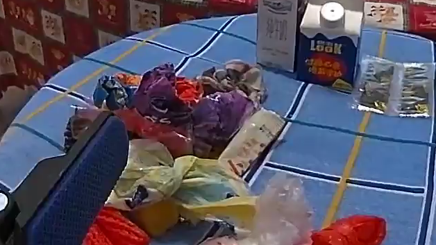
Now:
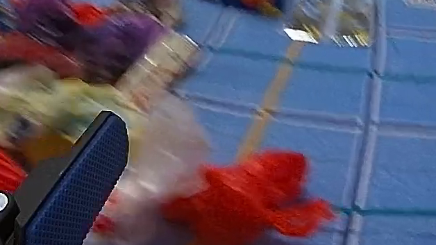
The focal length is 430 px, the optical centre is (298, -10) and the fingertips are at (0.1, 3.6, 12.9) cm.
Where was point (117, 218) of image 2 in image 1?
out of view
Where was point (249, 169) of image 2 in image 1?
[343, 231]
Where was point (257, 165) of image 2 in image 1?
[348, 228]
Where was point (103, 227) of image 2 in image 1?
out of view
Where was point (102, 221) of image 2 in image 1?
out of view
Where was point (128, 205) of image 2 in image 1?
out of view
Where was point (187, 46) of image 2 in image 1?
[275, 122]
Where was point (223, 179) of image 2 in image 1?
[327, 242]
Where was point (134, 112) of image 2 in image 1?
[236, 180]
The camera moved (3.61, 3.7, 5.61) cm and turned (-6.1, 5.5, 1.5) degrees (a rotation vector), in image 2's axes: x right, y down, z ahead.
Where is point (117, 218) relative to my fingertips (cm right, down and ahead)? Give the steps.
In image 1: out of view, so can't triangulate
Depth ≈ 17.1 cm
Right of the camera ≈ -8.6 cm
Down from the camera ≈ 10.9 cm
Offset = (right, down, depth) - fingertips = (-8.6, 10.9, 17.1) - (0.1, 3.6, 12.9) = (-8.7, 7.3, 4.2) cm
If I closed now, would that point be between the fingertips? no
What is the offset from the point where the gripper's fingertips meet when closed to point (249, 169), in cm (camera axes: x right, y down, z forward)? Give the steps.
In image 1: (343, 231)
Lens distortion: too large to triangulate
Depth ≈ 22.6 cm
Right of the camera ≈ -2.7 cm
Down from the camera ≈ 10.0 cm
Offset = (right, down, depth) - fingertips = (-2.7, 10.0, 22.6) - (0.1, 3.6, 12.9) = (-2.8, 6.4, 9.7) cm
If I closed now, would that point be between the fingertips? no
